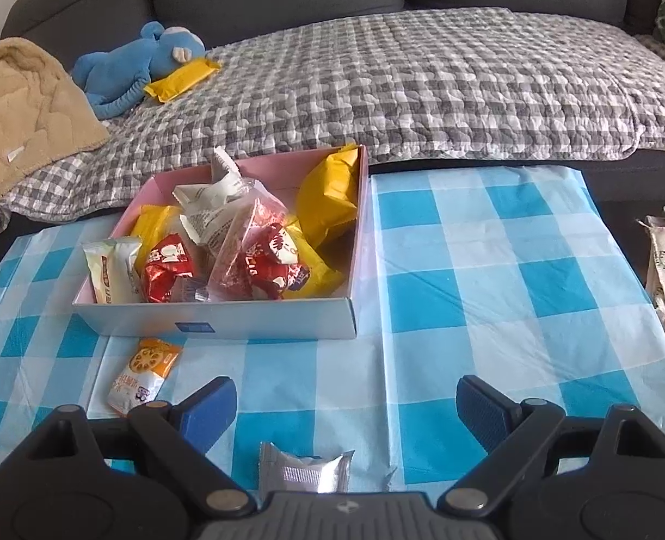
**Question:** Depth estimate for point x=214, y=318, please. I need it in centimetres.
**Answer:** 29.0 centimetres or so.

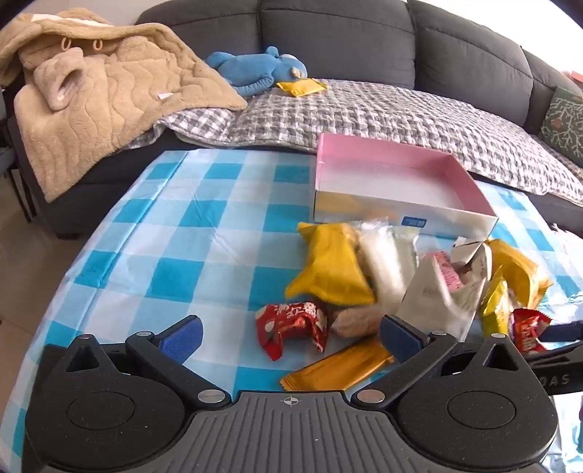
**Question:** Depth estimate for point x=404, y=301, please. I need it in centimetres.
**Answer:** 20.9 centimetres or so.

